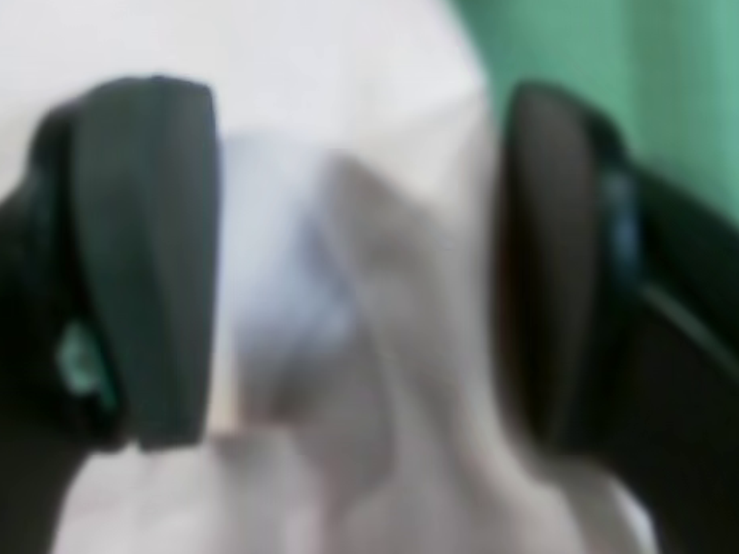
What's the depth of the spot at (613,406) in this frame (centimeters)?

~9 cm

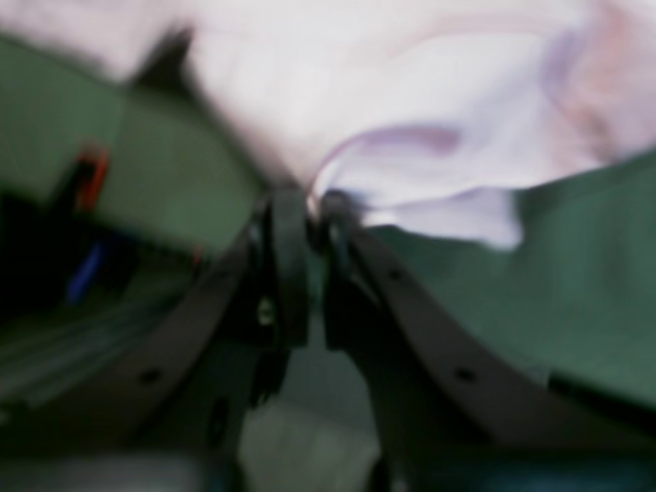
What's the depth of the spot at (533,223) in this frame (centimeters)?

~20 cm

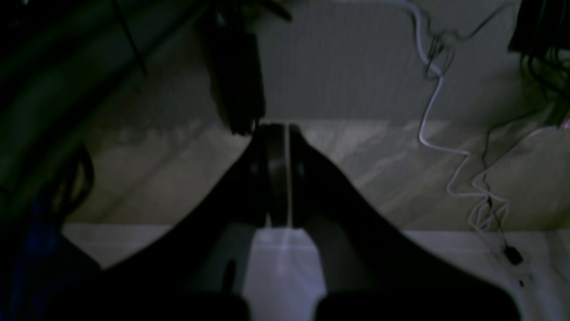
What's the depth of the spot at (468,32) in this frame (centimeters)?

~60 cm

